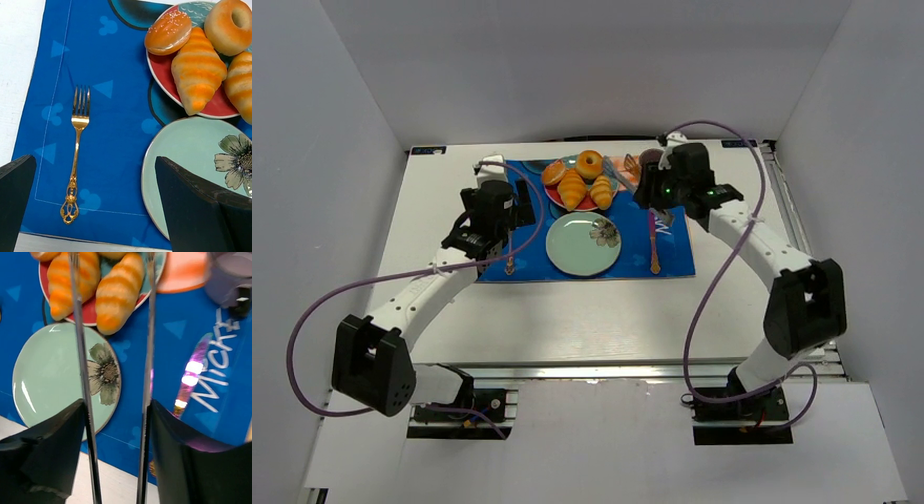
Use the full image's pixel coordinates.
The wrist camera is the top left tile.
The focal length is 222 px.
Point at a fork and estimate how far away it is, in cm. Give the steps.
Position in the image: (75, 150)
Opposite edges: (68, 224), (83, 88)
Apparent span = sqrt((83 - 68)^2 + (224 - 88)^2) = 137 px
True span: about 20.6 cm
Depth = focal length * true span / apparent span = 222 * 20.6 / 137 = 33.4 cm
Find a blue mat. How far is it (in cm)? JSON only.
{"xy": [106, 139], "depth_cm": 34.3}
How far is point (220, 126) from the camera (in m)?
0.344
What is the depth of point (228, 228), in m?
0.064
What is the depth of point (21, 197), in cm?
12.7
